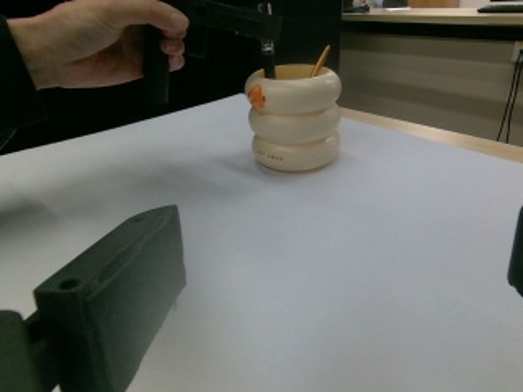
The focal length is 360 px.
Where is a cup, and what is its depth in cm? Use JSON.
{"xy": [295, 115], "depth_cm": 35.3}
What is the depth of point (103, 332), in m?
0.06
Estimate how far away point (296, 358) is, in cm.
19.4
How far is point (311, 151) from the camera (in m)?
0.38
